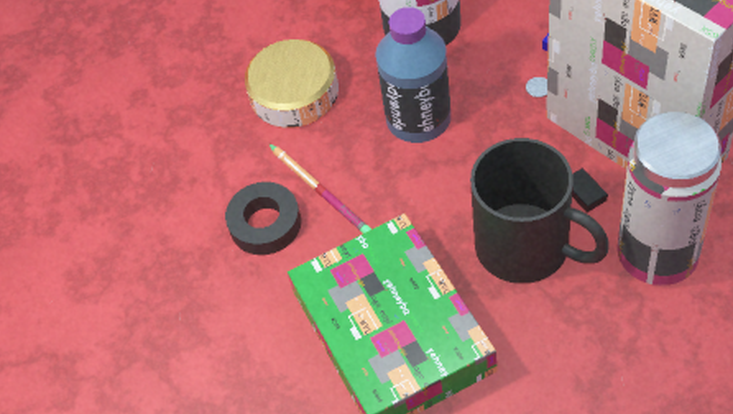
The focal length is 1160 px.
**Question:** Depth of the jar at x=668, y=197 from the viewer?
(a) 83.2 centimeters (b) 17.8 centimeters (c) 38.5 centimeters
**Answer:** a

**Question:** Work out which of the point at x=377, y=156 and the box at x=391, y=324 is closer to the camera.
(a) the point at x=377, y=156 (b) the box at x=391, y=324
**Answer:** b

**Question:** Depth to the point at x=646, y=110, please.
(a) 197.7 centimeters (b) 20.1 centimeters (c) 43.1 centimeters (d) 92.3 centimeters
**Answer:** d

